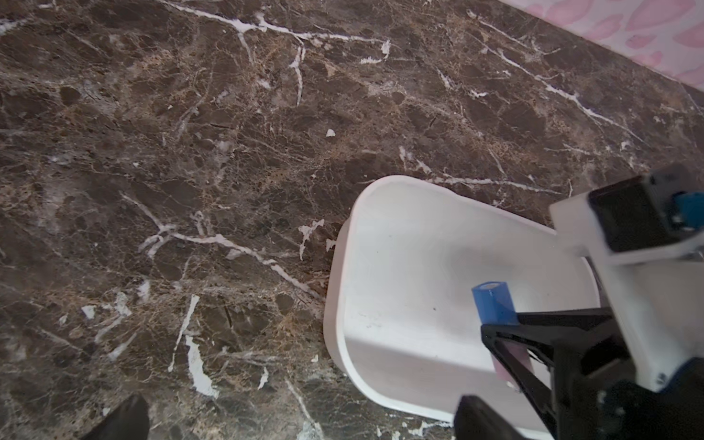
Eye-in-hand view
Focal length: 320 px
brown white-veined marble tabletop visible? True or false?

True

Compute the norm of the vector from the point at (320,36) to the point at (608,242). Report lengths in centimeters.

About 32.7 cm

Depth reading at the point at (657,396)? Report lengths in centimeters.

About 17.3 cm

